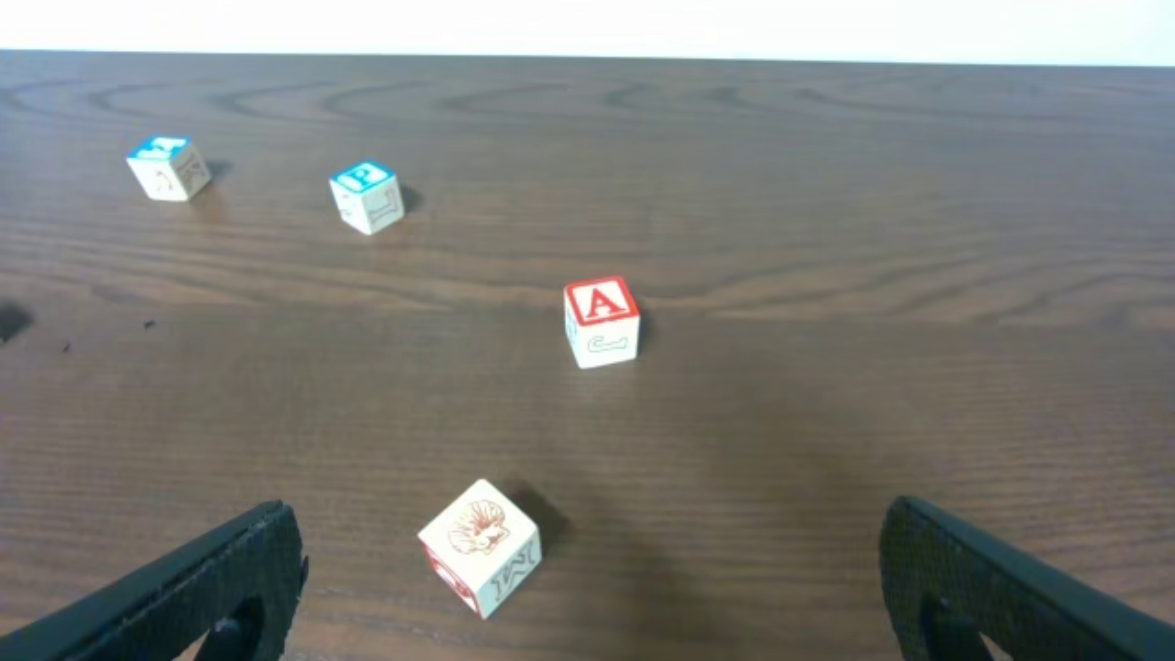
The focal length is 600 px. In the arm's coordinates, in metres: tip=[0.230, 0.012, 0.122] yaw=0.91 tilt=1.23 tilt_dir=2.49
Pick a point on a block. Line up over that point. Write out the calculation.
Block: pixel (483, 549)
Where the gripper would land: below the picture
Error right in the picture ≈ -0.036 m
Error up in the picture ≈ 0.048 m
Picture right, in the arm's axes = (cos(yaw), sin(yaw)) = (cos(0.91), sin(0.91)) = (0.614, 0.790)
Picture up, in the arm's axes = (-sin(yaw), cos(yaw)) = (-0.790, 0.614)
Move = error right × picture right + error up × picture up = -0.036 × (0.614, 0.790) + 0.048 × (-0.790, 0.614) = (-0.060, 0.001) m
Goal = tip + move = (0.230, 0.012) + (-0.060, 0.001) = (0.170, 0.013) m
Length of the move = √((-0.060)² + 0.001²) = 0.060 m
Lined up before moving (within 0.02 m)? 0.060 ≥ 0.02, so no
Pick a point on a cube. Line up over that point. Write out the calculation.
Cube: pixel (364, 186)
Where the gripper would land: below the picture
Error right in the picture ≈ -0.135 m
Error up in the picture ≈ 0.268 m
Picture right, in the arm's axes = (cos(yaw), sin(yaw)) = (cos(0.91), sin(0.91)) = (0.614, 0.790)
Picture up, in the arm's axes = (-sin(yaw), cos(yaw)) = (-0.790, 0.614)
Move = error right × picture right + error up × picture up = -0.135 × (0.614, 0.790) + 0.268 × (-0.790, 0.614) = (-0.295, 0.058) m
Goal = tip + move = (0.230, 0.012) + (-0.295, 0.058) = (-0.065, 0.070) m
Length of the move = √((-0.295)² + 0.058²) = 0.301 m
Lined up before moving (within 0.02 m)? 0.301 ≥ 0.02, so no
